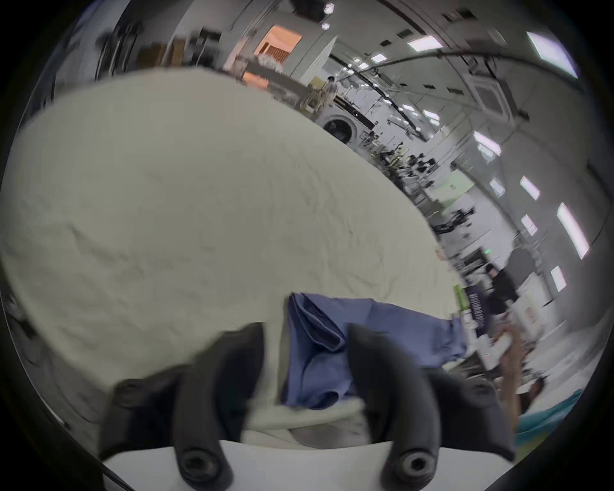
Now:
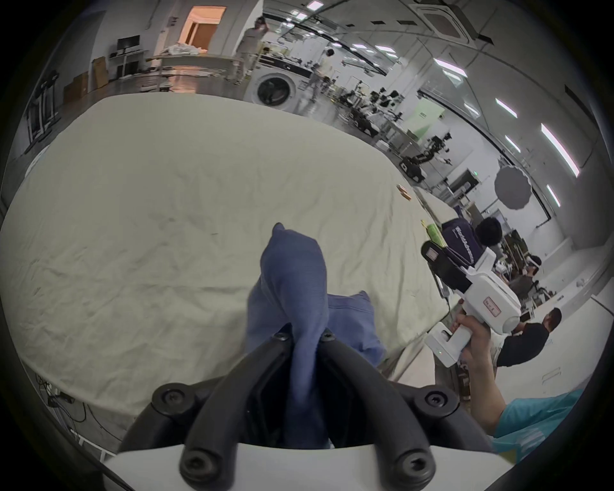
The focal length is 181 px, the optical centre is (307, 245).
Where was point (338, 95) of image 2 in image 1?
[378, 151]
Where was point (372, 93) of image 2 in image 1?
[411, 156]
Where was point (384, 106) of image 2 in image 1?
[420, 171]
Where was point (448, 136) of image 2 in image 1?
[473, 211]
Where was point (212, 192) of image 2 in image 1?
[343, 200]
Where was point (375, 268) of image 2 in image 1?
[435, 305]
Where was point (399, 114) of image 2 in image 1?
[431, 182]
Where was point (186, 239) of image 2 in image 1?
[335, 229]
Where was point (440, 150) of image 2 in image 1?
[462, 224]
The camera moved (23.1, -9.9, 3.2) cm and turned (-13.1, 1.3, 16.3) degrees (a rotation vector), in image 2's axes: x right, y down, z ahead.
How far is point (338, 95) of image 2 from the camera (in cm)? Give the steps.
Match in image 1: (378, 151)
Lens distortion: too large to triangulate
Depth: about 618.0 cm
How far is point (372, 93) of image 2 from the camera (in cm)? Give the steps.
Match in image 1: (411, 156)
Lens distortion: too large to triangulate
Depth: about 420.4 cm
